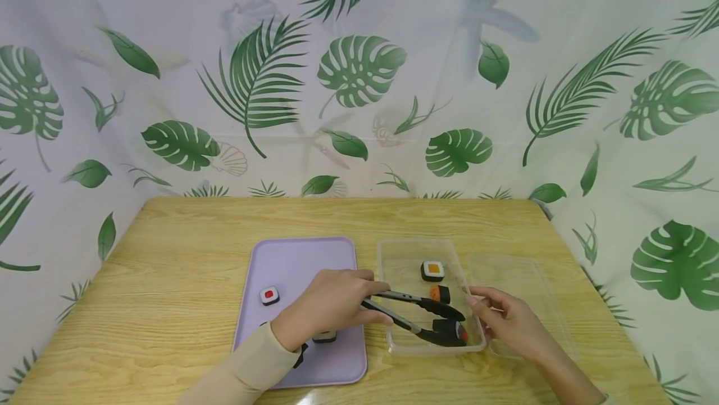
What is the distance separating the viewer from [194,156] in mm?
646

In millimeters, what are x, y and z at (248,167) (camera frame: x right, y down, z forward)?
(-236, -88, 675)

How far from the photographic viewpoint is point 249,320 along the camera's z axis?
513 millimetres

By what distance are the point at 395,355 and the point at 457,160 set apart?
0.453 m

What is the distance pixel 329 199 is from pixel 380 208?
13.2 cm

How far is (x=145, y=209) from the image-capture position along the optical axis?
71.8cm

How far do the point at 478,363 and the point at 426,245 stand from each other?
25.0 centimetres

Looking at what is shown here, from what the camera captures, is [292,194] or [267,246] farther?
[292,194]

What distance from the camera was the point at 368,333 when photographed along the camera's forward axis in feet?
1.666

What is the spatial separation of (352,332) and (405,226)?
0.292 meters

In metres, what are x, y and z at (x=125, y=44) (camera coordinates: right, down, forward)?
(-0.347, -0.269, 0.449)

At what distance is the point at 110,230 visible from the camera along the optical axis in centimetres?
60.8

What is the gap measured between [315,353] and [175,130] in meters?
0.538

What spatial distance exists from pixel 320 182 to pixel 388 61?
341 mm

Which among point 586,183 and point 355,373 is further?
point 586,183

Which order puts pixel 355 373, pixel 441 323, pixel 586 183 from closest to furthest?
pixel 355 373 < pixel 441 323 < pixel 586 183

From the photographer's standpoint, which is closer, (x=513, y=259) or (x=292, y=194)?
(x=513, y=259)

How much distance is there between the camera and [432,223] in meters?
0.692

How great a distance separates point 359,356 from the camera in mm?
474

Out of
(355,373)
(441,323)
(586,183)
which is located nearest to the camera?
(355,373)

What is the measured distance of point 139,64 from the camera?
0.475 meters

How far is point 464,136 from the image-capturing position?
602 millimetres

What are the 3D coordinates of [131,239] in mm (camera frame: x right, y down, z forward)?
(-489, 93, 651)
